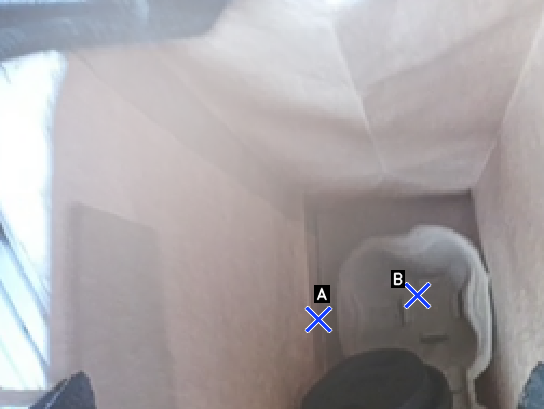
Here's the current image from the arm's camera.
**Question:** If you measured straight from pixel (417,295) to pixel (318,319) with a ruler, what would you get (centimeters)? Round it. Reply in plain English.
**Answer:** Straight line: 7 centimetres.

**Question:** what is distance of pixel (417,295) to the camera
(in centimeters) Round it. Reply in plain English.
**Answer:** Looks like 34 centimetres.

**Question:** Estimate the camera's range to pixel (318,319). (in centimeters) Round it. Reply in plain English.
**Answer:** Maybe 34 centimetres.

